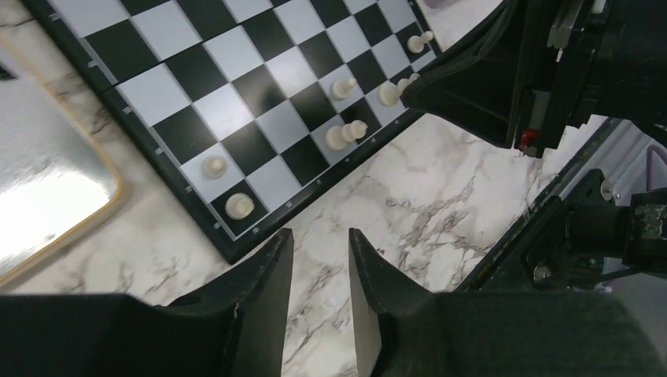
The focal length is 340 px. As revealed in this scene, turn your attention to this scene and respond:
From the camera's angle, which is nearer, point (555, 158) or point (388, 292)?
point (388, 292)

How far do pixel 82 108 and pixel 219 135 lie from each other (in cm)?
8.7

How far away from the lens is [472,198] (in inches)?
14.73

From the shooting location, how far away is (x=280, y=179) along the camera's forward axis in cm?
26.2

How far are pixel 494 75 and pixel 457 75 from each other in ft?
0.069

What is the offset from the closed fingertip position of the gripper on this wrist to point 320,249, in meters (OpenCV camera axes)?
(-0.007, 0.030, 0.144)

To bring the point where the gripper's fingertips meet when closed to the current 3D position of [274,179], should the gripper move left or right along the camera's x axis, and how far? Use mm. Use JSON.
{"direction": "left", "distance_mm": 40}

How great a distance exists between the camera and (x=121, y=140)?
23.0 cm

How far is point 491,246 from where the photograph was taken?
38.6 centimetres

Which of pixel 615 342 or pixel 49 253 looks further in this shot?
pixel 49 253

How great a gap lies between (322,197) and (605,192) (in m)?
0.433

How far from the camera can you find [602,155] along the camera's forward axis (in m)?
0.490

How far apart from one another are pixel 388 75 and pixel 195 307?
0.937 feet

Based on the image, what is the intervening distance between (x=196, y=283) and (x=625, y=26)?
0.281 metres

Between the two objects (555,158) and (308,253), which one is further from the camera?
(555,158)

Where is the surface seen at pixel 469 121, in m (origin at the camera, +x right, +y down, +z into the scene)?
(0.086, -0.046, 0.218)

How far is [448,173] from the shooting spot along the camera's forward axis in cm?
36.0

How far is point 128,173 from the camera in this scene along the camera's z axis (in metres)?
0.232

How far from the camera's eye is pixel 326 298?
11.61 inches

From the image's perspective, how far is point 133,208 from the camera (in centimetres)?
23.3

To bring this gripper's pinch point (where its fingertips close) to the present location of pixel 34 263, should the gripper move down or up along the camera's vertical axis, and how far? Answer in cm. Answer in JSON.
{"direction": "down", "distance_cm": 2.0}

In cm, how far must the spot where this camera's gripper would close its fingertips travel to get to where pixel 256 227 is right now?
11.7

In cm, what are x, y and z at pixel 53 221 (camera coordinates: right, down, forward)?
(-17.7, 1.8, 21.1)

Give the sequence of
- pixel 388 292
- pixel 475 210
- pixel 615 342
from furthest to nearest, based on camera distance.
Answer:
1. pixel 475 210
2. pixel 388 292
3. pixel 615 342

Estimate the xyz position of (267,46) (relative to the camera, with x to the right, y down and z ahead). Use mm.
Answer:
(-53, -112, 259)

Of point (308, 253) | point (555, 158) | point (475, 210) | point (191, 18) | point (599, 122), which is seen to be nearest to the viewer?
point (191, 18)

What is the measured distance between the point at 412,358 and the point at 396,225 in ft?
0.942
